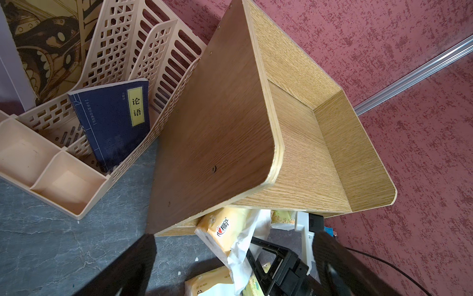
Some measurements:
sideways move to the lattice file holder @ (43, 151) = left by 35.6cm
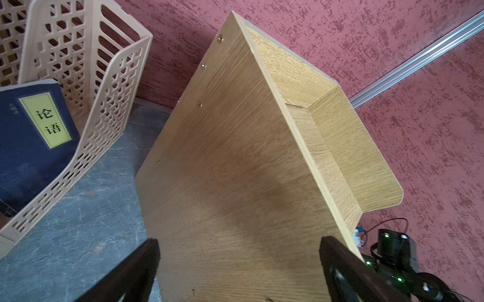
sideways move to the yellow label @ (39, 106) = left by 28.2cm
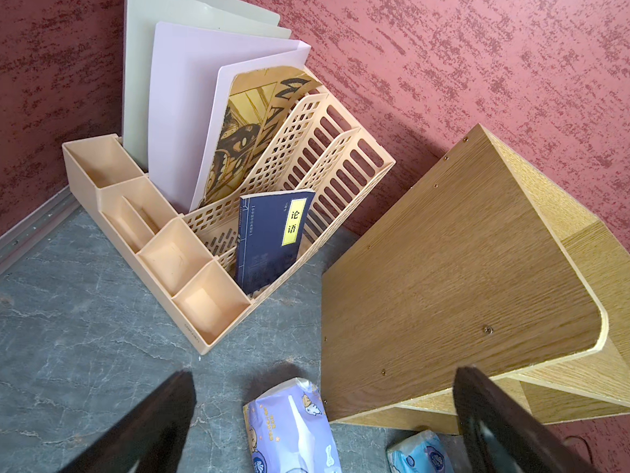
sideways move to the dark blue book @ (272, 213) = left by 8.3cm
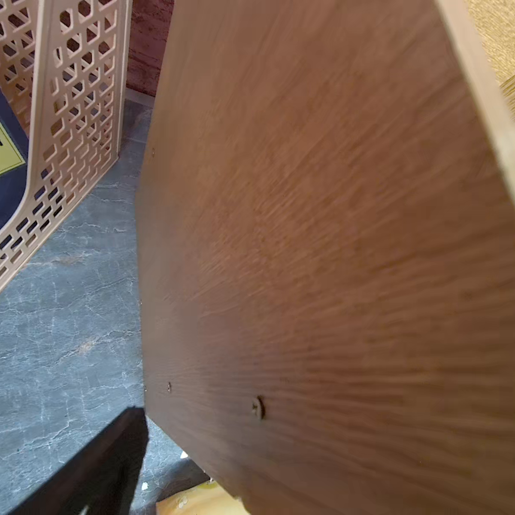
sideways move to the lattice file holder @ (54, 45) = left by 14.9cm
